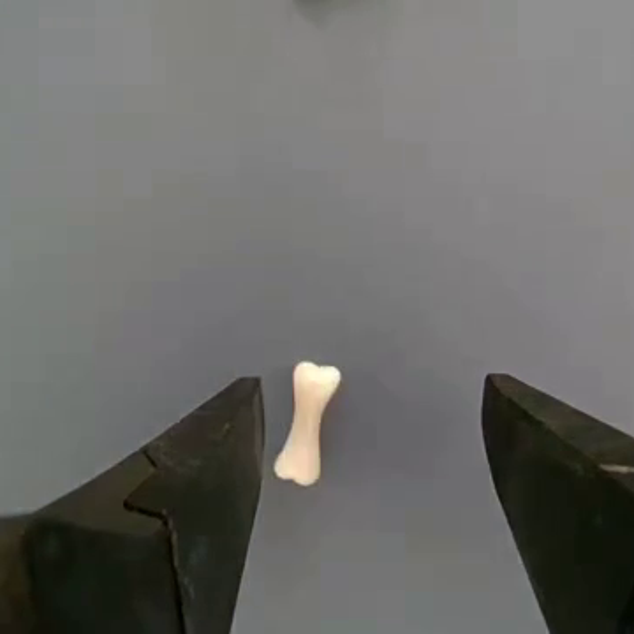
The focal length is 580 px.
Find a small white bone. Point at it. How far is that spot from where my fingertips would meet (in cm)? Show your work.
Where the fingertips would meet: pixel (371, 415), depth ≈ 10.9 cm
Small white bone: pixel (305, 423), depth ≈ 12.0 cm
Forward = object depth - fingertip depth = 12.0 - 10.9 = 1.1 cm
Right of the fingertips ≈ -1.3 cm
Down from the fingertips ≈ 0.3 cm
Straight-line distance = √(forward² + right² + down²) = √(1.1² + (-1.3)² + 0.3²) = 1.7 cm
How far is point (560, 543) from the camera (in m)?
0.079
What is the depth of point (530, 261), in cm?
12.7
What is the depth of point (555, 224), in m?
0.127
